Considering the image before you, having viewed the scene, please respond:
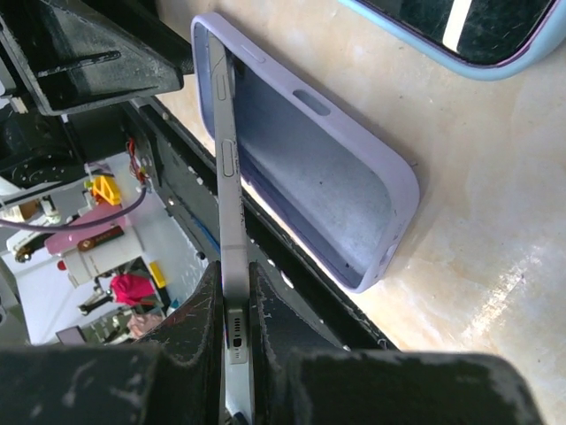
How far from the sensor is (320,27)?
141mm

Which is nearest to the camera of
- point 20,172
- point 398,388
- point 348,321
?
point 398,388

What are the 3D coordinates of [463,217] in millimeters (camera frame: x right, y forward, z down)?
(56, 124, 2)

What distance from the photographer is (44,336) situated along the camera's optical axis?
3.15 metres

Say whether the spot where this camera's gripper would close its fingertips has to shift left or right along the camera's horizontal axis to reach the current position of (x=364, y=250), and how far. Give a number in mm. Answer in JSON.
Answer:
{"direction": "right", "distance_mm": 51}

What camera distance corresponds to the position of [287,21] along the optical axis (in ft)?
0.51

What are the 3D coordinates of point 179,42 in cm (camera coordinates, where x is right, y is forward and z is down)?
(-6.0, 21.9, -10.0)

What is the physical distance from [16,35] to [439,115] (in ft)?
0.68

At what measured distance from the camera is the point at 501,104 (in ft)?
0.33

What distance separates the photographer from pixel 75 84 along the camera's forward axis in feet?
0.71

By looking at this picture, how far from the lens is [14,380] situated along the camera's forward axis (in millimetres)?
30

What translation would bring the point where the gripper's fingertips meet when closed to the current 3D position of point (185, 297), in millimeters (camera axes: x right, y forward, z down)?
(-142, 459, 115)

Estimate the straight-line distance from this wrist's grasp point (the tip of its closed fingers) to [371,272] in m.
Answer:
0.05

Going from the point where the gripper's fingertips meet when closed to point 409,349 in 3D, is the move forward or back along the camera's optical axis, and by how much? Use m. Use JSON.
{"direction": "forward", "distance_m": 0.028}

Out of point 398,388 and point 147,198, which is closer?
point 398,388

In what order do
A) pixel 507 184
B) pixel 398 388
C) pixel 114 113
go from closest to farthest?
pixel 398 388 → pixel 507 184 → pixel 114 113

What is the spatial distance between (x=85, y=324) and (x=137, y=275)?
3.218ft

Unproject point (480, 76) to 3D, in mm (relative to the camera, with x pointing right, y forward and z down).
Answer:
(45, 91, -31)

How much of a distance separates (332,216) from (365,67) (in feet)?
0.22

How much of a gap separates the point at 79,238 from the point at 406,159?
2.705 feet

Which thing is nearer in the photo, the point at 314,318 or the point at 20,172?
the point at 314,318

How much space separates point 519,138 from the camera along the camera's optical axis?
10.0 centimetres

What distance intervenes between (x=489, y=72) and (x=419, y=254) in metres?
0.07

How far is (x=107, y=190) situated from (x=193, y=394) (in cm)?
88.4

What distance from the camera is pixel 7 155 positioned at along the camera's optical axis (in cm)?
37.0

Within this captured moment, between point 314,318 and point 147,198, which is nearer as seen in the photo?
point 314,318

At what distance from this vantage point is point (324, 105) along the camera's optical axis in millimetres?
142
